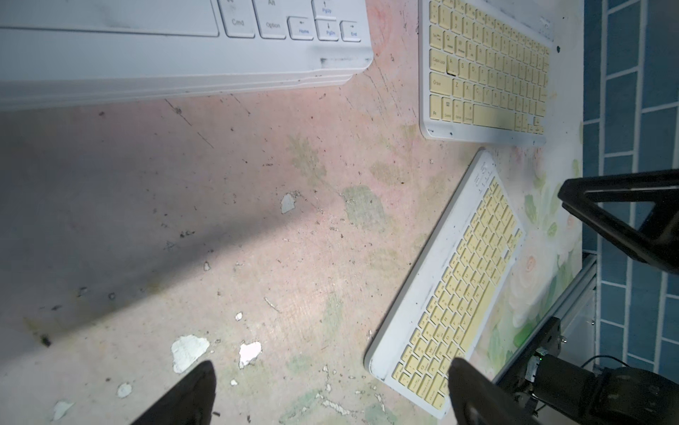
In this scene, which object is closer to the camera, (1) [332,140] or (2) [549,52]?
(1) [332,140]

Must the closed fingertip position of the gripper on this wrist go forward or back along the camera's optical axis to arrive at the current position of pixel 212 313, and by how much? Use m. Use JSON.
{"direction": "forward", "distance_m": 0.043}

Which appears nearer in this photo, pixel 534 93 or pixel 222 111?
pixel 222 111

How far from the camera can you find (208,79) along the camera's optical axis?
0.109 m

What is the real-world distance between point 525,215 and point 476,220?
117 mm

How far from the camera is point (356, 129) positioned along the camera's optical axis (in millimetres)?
174

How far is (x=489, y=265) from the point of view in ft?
0.935

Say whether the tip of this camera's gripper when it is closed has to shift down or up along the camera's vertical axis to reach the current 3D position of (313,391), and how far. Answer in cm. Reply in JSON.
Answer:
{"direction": "down", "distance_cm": 6.6}

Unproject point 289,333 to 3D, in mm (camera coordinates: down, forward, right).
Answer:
(69, 164, -29)

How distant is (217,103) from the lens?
0.423ft

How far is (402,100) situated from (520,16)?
20.5 centimetres

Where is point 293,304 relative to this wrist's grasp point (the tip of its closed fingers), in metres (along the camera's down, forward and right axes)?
(0.000, 0.068, -0.027)

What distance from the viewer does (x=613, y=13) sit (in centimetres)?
37.4

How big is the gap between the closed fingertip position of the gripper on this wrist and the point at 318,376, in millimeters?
102

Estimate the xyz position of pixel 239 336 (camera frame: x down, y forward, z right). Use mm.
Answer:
(64, 147, -58)

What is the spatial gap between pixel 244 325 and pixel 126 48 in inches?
5.40

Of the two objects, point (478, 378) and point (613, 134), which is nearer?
point (478, 378)

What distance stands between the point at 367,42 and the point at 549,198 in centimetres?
37.1

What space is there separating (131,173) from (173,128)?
28 mm

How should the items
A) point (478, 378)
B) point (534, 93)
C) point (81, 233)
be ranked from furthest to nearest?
point (534, 93) → point (81, 233) → point (478, 378)

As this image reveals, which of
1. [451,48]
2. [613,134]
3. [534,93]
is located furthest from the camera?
[613,134]

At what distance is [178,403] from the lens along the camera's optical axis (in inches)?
2.67

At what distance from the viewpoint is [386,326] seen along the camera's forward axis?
0.688 ft

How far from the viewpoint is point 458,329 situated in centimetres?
26.6

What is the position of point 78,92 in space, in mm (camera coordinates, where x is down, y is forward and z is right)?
(-50, 95, -101)

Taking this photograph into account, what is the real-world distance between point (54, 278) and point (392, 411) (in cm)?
26.0

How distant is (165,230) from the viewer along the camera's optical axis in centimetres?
12.3
